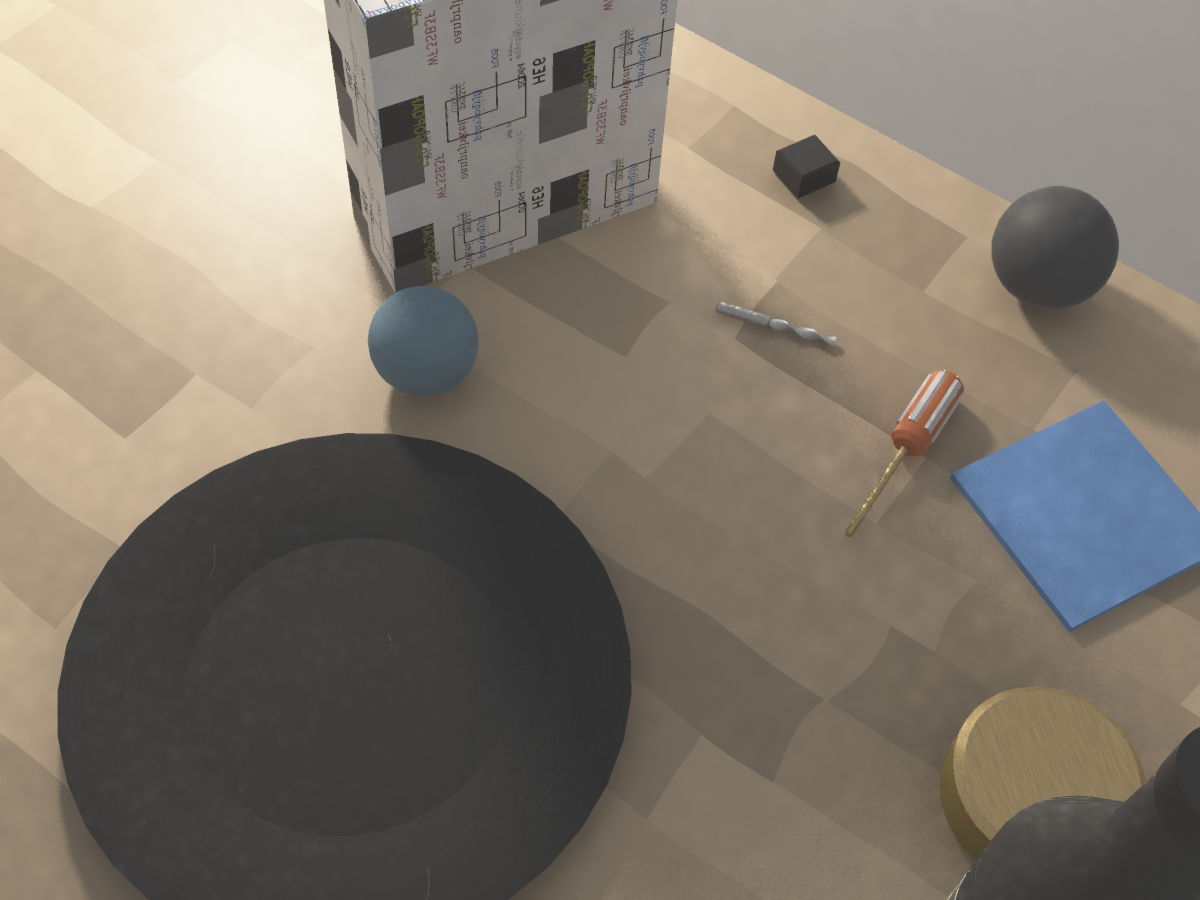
**What distance is the block at (x=806, y=166) from the camera at? No need to be exact.**
89 centimetres

**How far into the scene is the screwdriver at (x=917, y=428), counting from the camera? No need to be exact.**
80 centimetres

**Is the surface at (x=201, y=814) or is the surface at (x=570, y=184) the farther one from the camera?**
the surface at (x=570, y=184)

**What distance is the plate at (x=345, y=680) from the camera at? No need to be exact.**
73 centimetres

